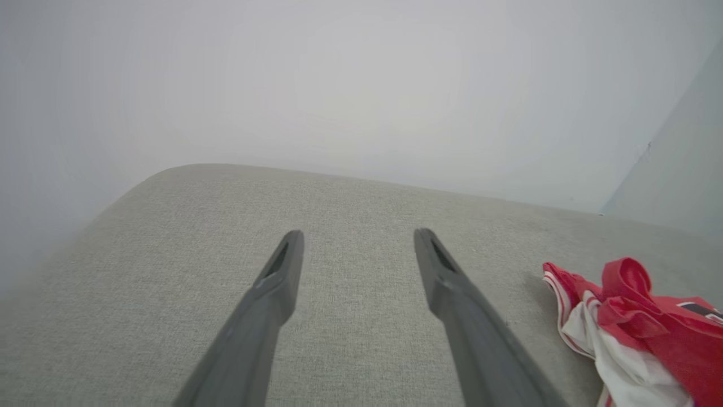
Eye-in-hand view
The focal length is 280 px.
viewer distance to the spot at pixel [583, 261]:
13.2 in
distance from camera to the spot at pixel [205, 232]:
12.1 in
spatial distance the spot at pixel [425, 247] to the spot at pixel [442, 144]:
21.4 in
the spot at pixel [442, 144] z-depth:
23.4 in
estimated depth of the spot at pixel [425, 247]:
3.4 in
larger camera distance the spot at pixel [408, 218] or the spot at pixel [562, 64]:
the spot at pixel [562, 64]
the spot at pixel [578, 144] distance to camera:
24.4 in
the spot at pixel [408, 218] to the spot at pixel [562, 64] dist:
18.0 in
